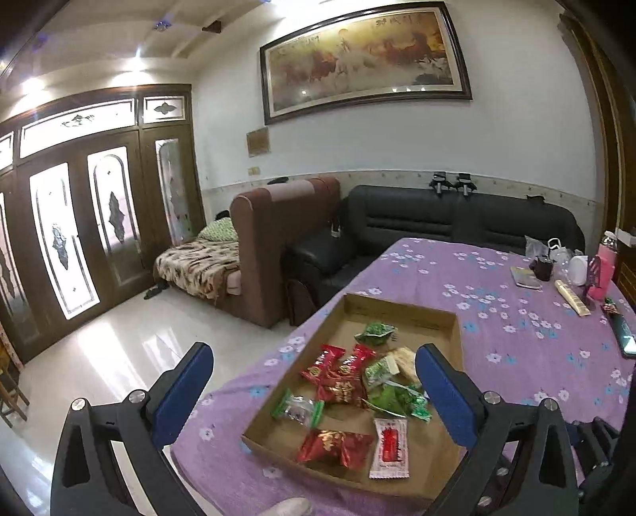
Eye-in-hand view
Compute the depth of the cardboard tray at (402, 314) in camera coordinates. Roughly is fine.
0.4 m
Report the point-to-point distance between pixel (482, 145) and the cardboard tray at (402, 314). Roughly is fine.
1.6 m
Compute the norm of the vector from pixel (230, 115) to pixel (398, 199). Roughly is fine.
2.2 m
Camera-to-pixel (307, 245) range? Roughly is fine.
1.5 m
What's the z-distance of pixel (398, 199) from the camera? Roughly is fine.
1.5 m
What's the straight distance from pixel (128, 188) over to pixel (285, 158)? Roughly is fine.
1.8 m
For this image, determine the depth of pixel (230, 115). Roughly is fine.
2.3 m
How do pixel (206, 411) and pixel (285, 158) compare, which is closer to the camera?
Pixel (206, 411)
